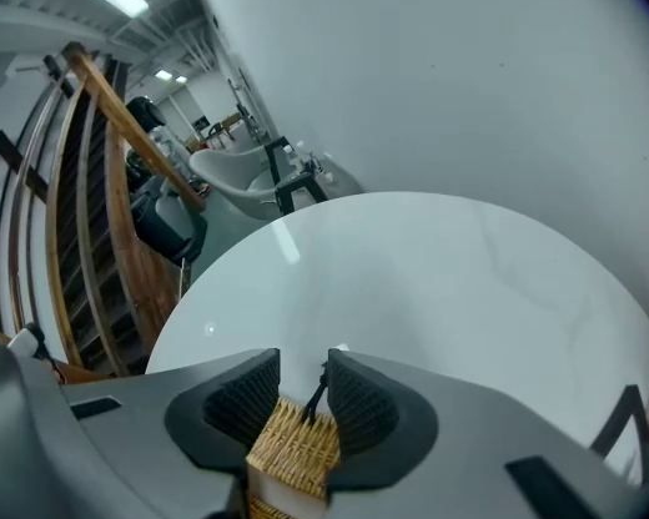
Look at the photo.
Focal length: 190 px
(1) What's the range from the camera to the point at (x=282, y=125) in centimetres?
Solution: approximately 144.6 centimetres
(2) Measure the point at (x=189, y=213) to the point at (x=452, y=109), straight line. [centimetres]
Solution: approximately 210.0 centimetres
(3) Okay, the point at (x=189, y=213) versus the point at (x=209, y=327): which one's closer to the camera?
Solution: the point at (x=209, y=327)
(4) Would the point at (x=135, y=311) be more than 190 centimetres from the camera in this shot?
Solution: nope
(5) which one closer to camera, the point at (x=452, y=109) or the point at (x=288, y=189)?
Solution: the point at (x=452, y=109)
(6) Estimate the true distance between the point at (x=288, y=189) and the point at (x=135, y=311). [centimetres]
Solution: approximately 114.1 centimetres
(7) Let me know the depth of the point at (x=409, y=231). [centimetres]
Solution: approximately 20.0 centimetres
